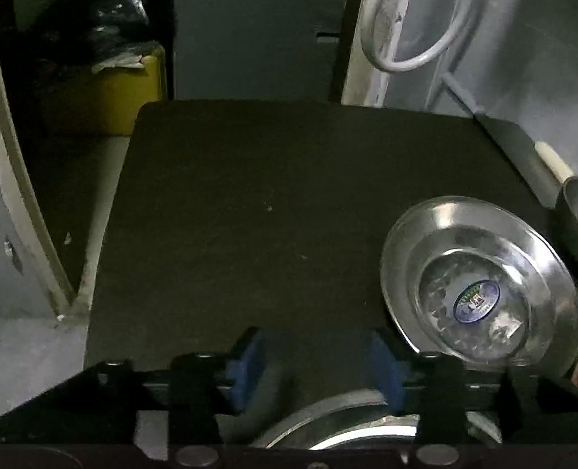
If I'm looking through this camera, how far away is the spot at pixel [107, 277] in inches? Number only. 10.1
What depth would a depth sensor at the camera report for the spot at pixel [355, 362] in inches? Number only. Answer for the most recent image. 9.2
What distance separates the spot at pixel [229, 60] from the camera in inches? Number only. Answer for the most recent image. 40.2
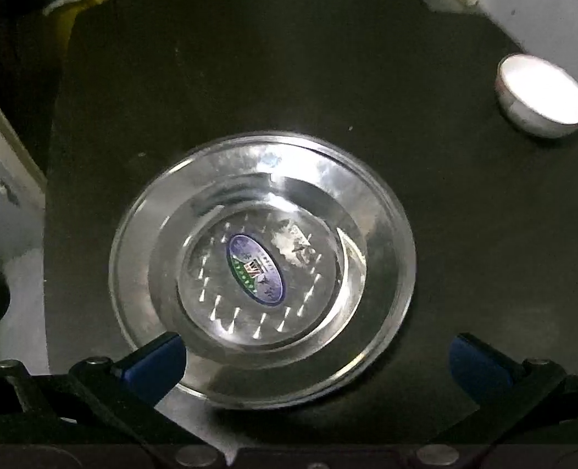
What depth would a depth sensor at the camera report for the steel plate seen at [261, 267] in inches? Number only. 9.2
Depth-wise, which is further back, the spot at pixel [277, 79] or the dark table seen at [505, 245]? spot at pixel [277, 79]
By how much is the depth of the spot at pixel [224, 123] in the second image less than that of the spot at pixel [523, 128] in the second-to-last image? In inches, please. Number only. 7.1
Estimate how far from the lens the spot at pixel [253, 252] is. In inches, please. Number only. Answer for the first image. 11.3
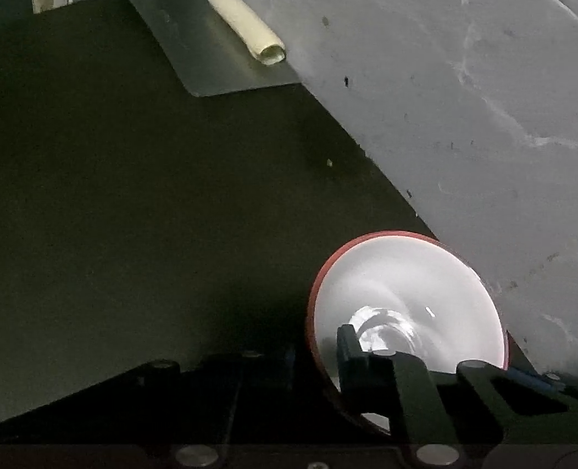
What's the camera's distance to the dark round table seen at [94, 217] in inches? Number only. 7.4
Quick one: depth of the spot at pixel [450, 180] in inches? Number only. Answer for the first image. 14.8
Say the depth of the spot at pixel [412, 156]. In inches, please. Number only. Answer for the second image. 11.3
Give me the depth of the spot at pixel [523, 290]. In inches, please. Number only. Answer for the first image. 10.4
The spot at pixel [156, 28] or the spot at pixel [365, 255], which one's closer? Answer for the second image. spot at pixel [365, 255]
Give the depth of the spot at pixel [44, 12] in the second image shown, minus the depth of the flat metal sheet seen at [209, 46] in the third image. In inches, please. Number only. 38.6
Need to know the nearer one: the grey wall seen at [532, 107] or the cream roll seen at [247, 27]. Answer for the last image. grey wall
